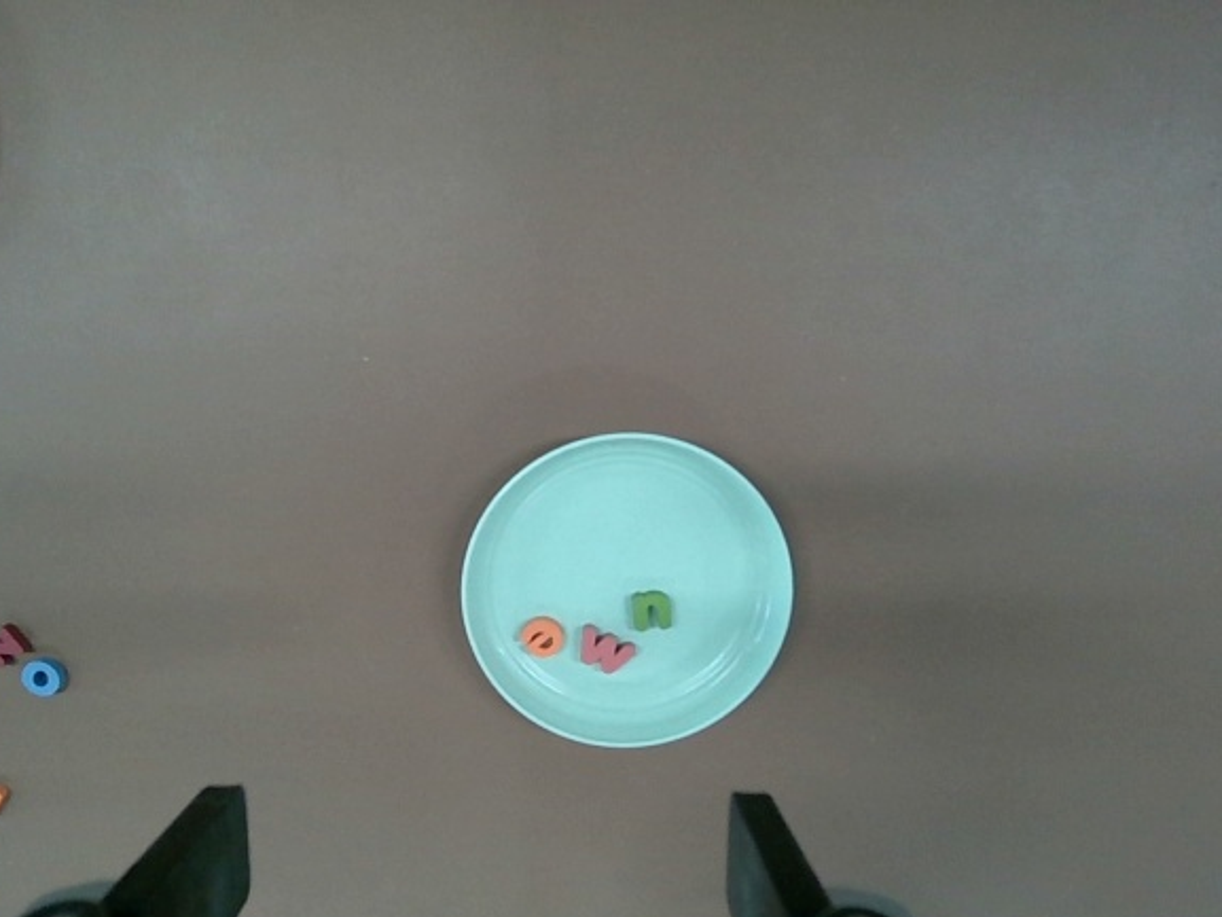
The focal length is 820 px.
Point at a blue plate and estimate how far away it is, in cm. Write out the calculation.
Pixel: (613, 517)
Edge pixels: (462, 590), (791, 590)
Size in pixels = 791 - 462 = 329 px
Physical size ~ 19.6 cm
Depth = focal length * physical size / size in pixels = 820 * 19.6 / 329 = 48.9 cm
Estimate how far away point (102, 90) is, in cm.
45.7
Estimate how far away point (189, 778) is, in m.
0.556
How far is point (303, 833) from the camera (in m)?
0.563
